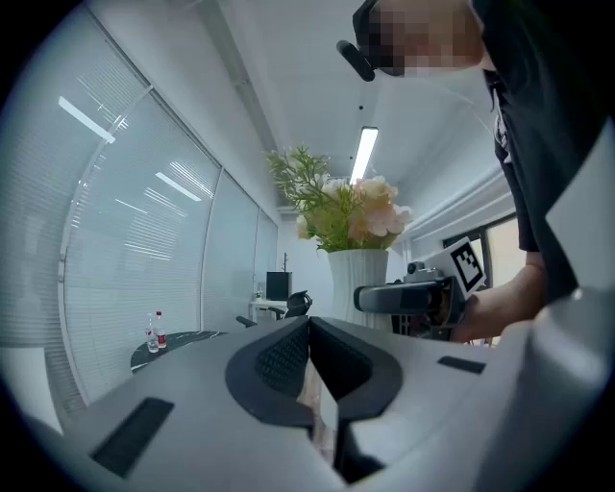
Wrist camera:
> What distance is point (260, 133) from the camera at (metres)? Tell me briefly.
About 2.23 m.
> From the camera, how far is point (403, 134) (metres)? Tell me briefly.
About 1.86 m from the camera.
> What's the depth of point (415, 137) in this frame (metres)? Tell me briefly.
1.86 m, roughly.
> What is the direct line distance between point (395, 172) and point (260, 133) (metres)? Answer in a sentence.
I'd say 2.93 m.
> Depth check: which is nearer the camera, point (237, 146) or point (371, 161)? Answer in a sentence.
Point (237, 146) is in front.
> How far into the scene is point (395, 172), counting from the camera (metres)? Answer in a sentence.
The camera is 2.79 m from point (395, 172).
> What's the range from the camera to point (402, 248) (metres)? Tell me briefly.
Approximately 3.28 m.
